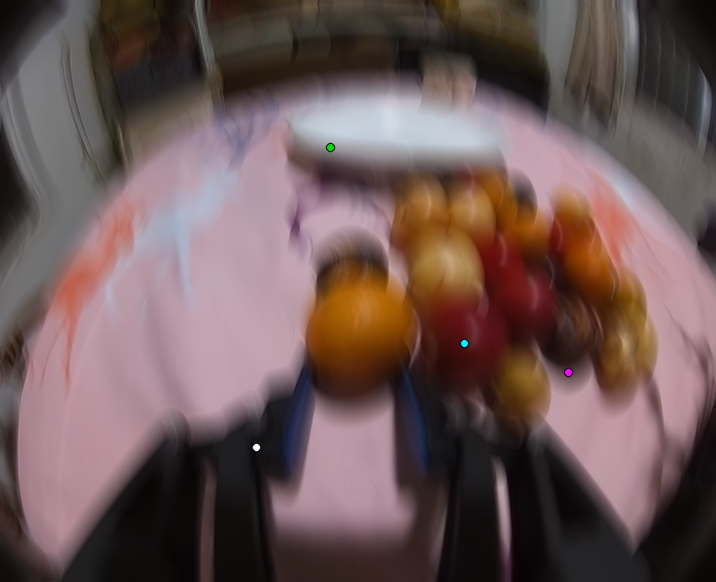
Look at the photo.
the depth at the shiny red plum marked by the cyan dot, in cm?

9.8

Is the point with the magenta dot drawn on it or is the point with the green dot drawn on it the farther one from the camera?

point with the green dot drawn on it

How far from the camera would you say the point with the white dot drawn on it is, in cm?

6.6

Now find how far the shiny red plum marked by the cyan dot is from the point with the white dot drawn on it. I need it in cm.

8.1

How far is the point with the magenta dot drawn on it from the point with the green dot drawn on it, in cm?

23.1

